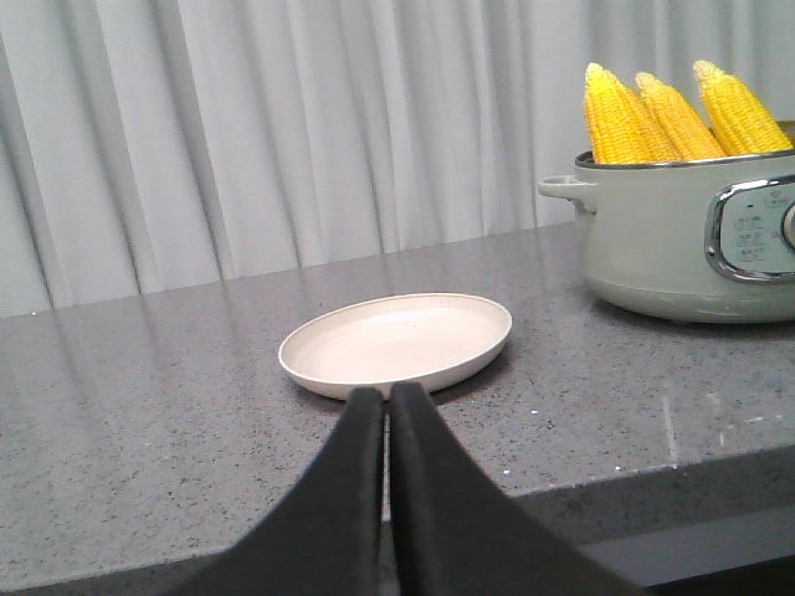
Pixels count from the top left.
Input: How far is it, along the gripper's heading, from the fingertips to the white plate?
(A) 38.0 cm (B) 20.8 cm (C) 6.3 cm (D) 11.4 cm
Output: (A) 38.0 cm
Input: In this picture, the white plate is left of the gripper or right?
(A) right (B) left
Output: (A) right
